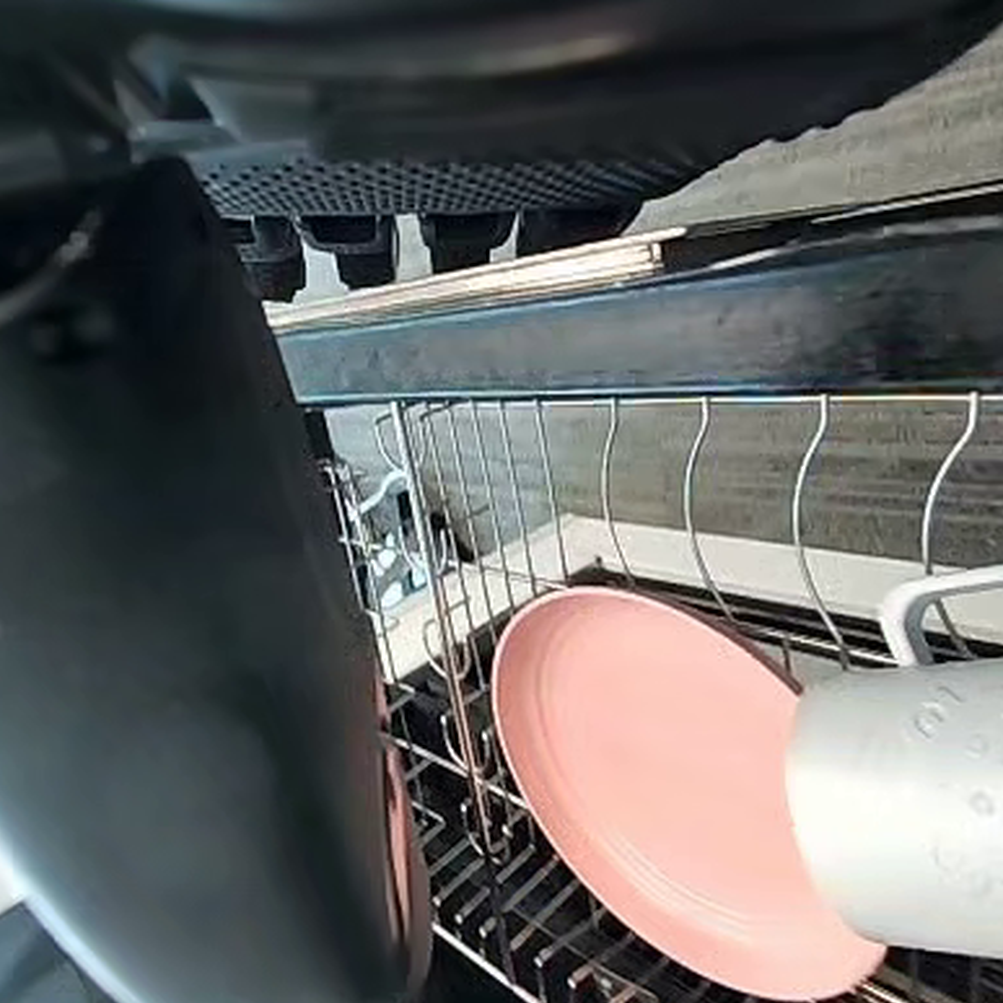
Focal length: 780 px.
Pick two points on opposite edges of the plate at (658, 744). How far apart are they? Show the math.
True size ≈ 17.6 cm
Opposite edges: (605, 588), (742, 991)
Apparent size = √((742 - 605)² + (991 - 588)²) = 426 px
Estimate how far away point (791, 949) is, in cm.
32.2
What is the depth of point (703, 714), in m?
0.34
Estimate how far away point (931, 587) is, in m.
0.23
